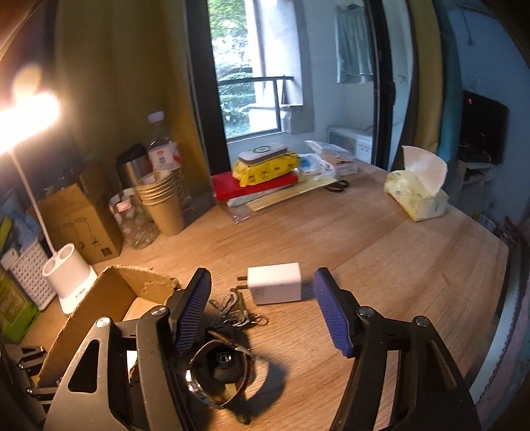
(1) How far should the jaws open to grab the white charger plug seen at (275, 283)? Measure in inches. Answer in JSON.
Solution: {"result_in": 2.2}
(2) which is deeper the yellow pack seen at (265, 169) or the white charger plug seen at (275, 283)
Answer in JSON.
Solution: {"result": "yellow pack"}
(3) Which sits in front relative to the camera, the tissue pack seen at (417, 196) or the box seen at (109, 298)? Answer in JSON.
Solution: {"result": "box"}
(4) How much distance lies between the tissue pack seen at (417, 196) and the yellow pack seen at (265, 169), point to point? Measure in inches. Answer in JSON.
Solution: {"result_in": 11.8}
